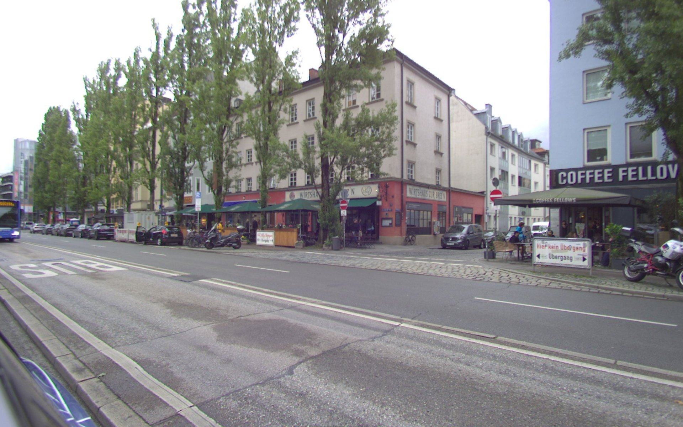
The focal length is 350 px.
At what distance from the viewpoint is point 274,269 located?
1203cm

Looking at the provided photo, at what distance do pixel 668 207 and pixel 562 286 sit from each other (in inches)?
289

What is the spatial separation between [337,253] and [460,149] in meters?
28.2

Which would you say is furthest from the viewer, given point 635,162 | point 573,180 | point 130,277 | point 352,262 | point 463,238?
point 463,238

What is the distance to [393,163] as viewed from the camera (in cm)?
2566

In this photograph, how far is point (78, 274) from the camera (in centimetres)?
929

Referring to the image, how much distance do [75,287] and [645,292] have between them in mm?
12310

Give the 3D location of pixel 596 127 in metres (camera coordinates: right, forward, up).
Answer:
(13.01, 17.77, 4.12)

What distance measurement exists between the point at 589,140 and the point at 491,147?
83.2ft

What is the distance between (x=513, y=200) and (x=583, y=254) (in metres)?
4.69

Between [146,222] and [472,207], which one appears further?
[472,207]

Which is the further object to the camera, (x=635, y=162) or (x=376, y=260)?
(x=635, y=162)

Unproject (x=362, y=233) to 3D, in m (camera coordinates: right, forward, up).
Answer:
(1.87, 25.16, -1.45)

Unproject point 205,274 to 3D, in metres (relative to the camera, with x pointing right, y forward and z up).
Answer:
(-3.87, 10.49, -1.78)

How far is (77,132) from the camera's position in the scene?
5852cm

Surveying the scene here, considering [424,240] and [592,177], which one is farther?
[424,240]

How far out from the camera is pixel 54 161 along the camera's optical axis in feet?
231

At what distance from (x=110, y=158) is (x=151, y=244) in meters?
23.8

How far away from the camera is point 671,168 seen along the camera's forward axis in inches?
620

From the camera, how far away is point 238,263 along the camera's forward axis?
13.9m

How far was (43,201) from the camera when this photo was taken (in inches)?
2733

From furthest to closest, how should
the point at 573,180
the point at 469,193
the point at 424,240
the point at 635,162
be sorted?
1. the point at 469,193
2. the point at 424,240
3. the point at 573,180
4. the point at 635,162

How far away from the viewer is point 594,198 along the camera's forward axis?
1222cm
